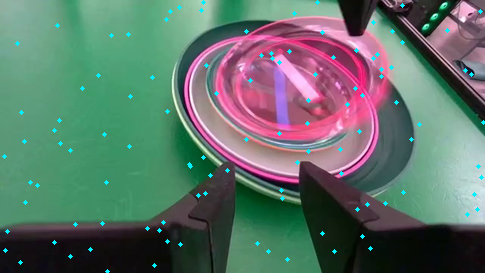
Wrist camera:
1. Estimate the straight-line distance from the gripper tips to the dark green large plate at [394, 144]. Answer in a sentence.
The Euclidean distance from the gripper fingertips to the dark green large plate at [394, 144] is 0.179 meters.
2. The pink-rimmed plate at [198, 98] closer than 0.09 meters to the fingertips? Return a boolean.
false
